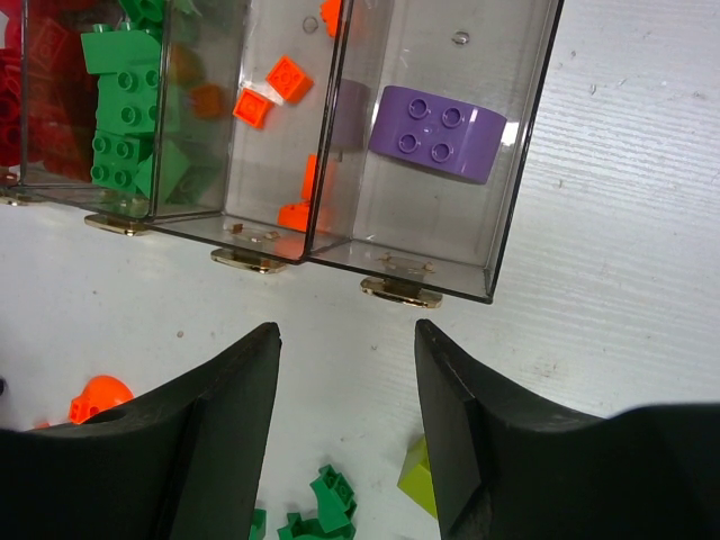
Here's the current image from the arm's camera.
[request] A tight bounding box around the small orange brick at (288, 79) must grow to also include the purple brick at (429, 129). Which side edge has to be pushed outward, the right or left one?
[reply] Right
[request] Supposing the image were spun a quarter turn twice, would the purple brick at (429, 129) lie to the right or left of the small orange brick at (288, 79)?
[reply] Left
